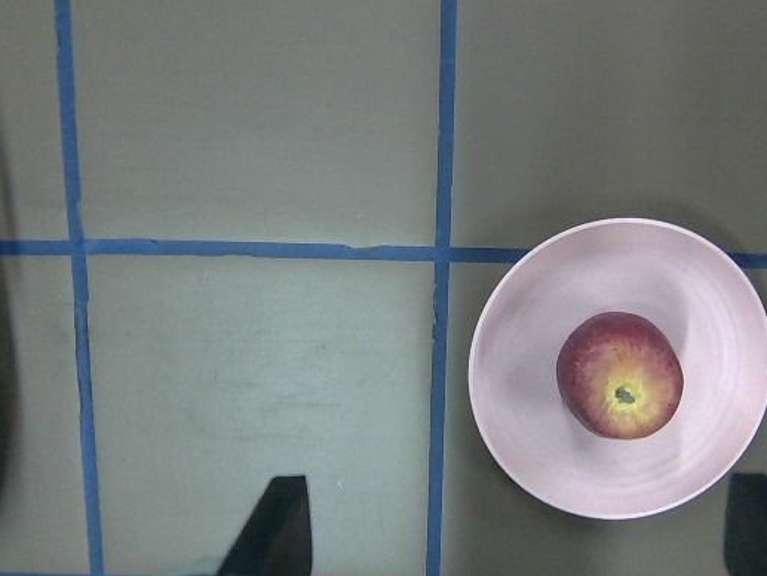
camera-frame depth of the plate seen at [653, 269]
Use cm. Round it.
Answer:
Around 45 centimeters
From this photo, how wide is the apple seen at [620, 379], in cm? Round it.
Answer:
Around 7 centimeters
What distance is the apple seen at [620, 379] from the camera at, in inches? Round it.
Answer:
Around 16 inches
